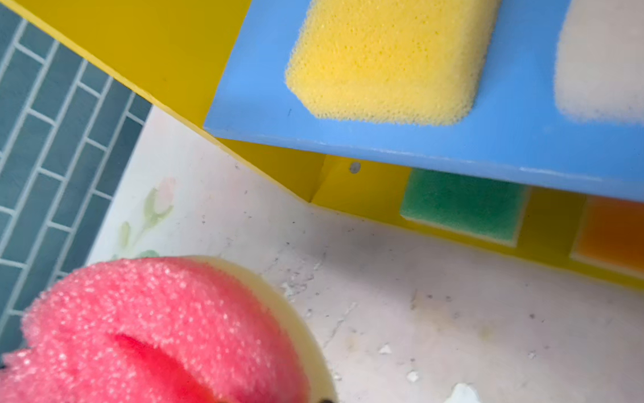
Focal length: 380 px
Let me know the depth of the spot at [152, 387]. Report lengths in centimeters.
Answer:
8.7 cm.
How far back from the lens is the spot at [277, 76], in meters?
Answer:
0.208 m.
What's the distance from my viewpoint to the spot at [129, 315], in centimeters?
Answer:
9.0 cm.
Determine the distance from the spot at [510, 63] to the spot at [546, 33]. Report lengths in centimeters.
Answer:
1.4 cm.
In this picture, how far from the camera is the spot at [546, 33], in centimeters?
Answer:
14.6 cm.
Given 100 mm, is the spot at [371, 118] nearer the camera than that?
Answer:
No.
